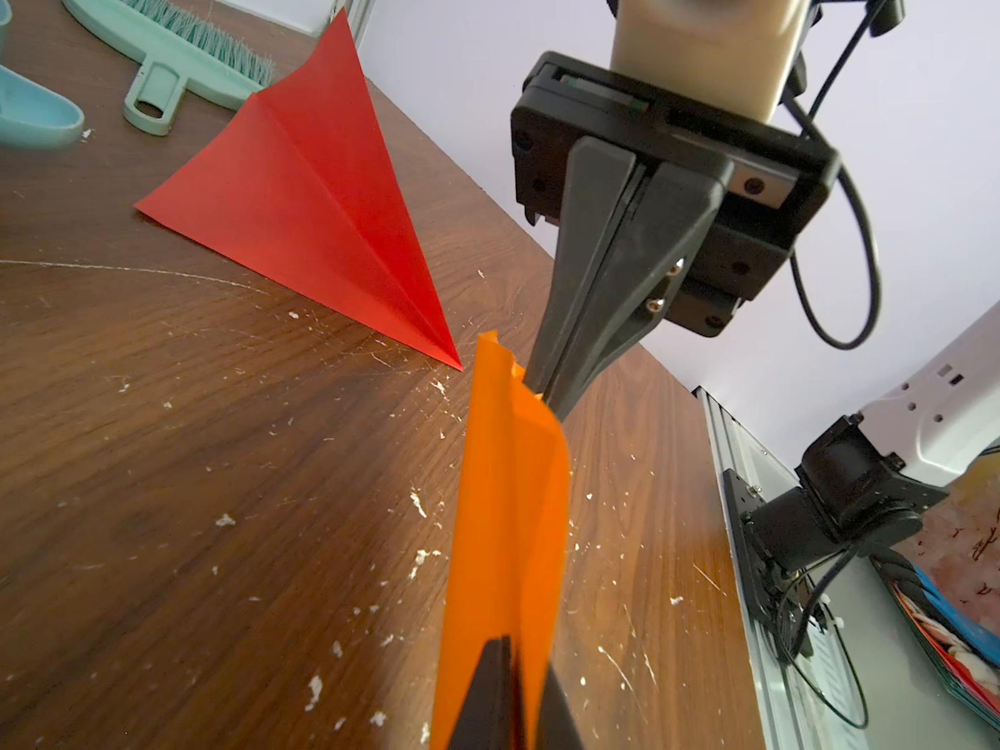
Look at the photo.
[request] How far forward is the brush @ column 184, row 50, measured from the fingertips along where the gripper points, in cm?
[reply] 31.4 centimetres
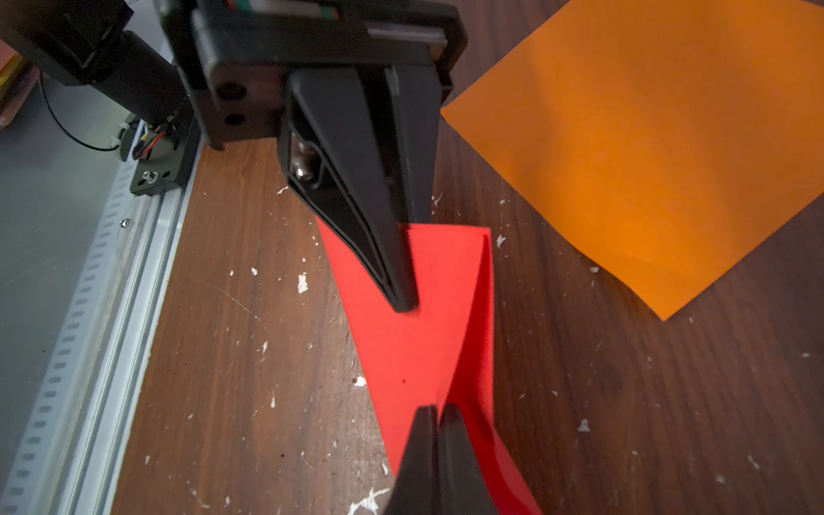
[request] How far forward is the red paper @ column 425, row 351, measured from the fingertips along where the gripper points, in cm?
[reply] 2.0 centimetres
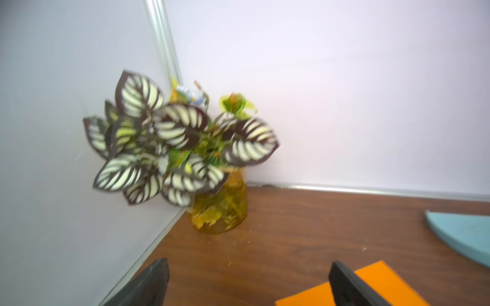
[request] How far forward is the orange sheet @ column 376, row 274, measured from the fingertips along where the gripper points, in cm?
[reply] 10.4 centimetres
